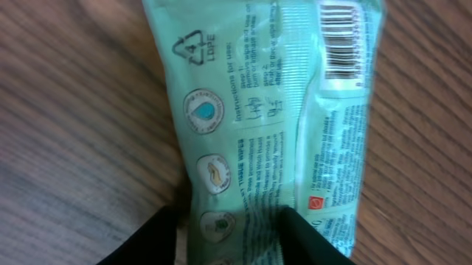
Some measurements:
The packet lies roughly 2.4 inches from the fingertips.
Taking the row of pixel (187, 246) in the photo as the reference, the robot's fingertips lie above it.
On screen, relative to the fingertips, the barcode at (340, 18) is higher.
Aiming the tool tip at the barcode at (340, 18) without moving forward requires 1.4 inches to the right and 2.9 inches up.
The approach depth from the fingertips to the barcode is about 0.7 inches.
